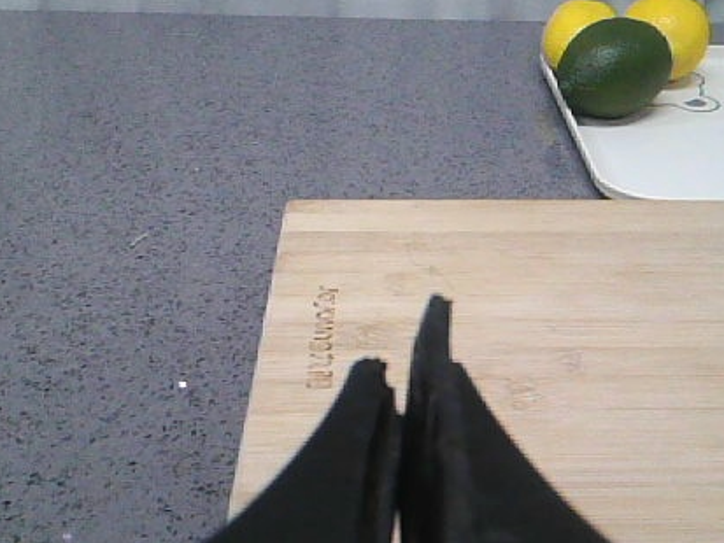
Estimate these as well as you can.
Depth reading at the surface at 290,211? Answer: The depth is 45.4 cm.
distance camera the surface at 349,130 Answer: Its depth is about 58.0 cm.
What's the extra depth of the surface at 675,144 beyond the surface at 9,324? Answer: Looks like 15.3 cm.
